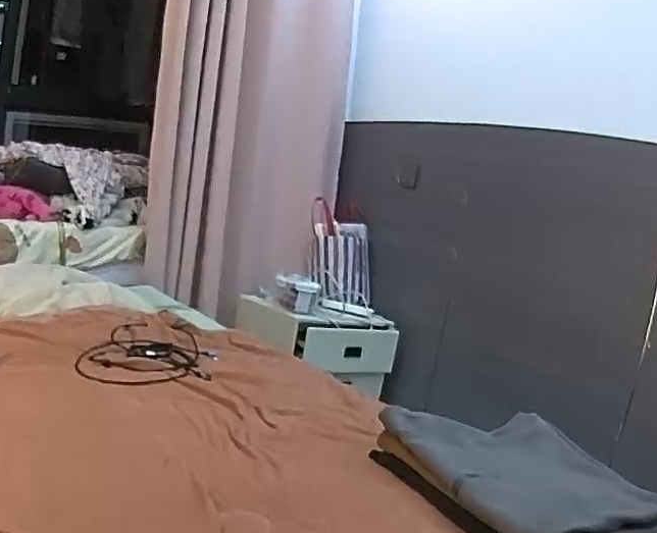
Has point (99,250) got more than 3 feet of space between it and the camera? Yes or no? Yes
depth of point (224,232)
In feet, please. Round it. 7
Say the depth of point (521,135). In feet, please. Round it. 6
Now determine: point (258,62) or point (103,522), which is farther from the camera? point (258,62)
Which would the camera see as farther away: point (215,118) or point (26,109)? point (26,109)
